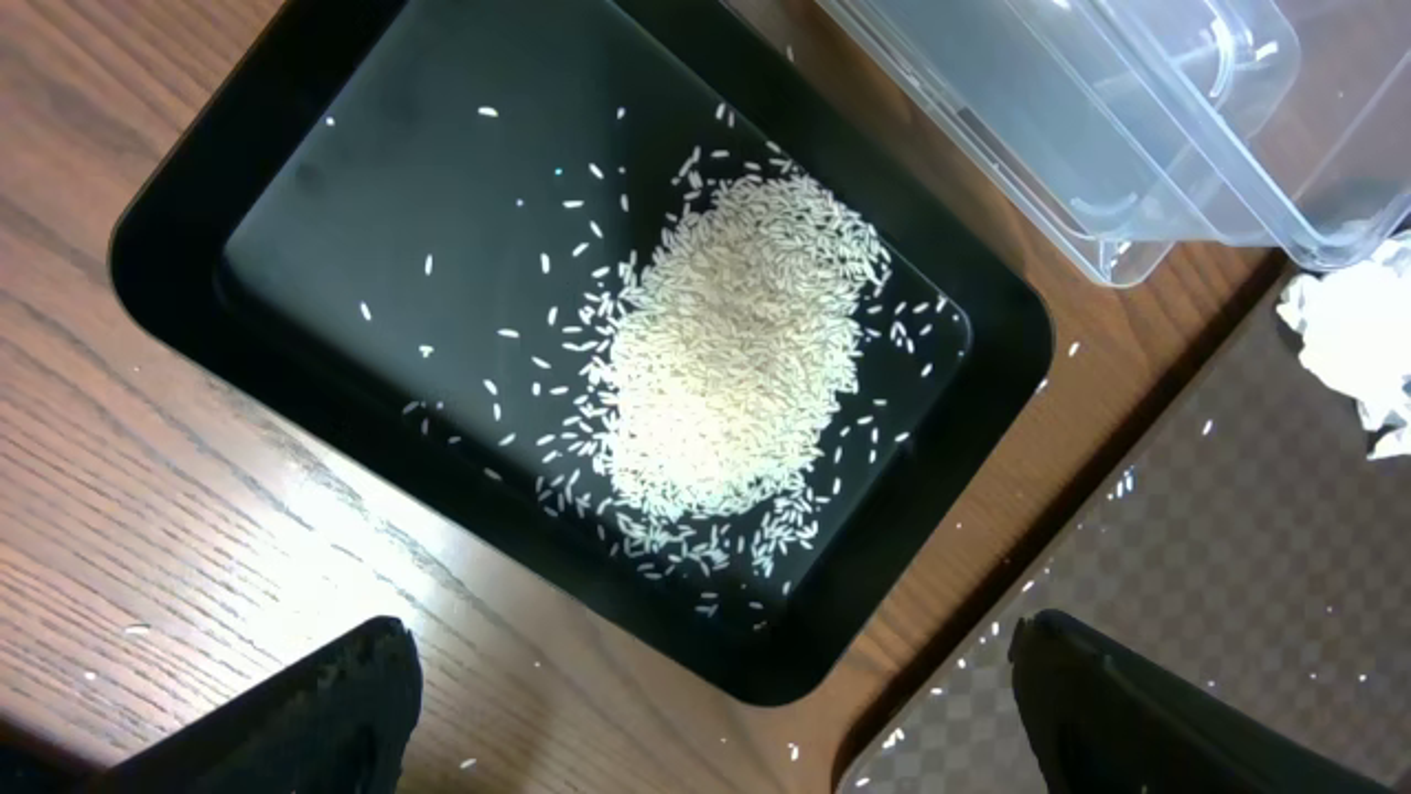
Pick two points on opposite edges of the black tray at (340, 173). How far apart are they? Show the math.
Physical span ≈ 27.5 cm
Edges: (250, 53), (958, 495)
Span in pixels = √((958 − 250)² + (495 − 53)²) = 835 px
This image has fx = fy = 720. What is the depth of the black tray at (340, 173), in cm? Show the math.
Distance from the camera = focal length × physical span ÷ span in pixels = 720 × 27.5 ÷ 835 = 23.7 cm
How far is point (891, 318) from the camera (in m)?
0.296
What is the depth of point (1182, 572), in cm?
34.5
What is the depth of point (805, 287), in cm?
28.6
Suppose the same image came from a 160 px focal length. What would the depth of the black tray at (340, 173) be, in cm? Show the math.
Distance from the camera = focal length × physical span ÷ span in pixels = 160 × 27.5 ÷ 835 = 5.3 cm
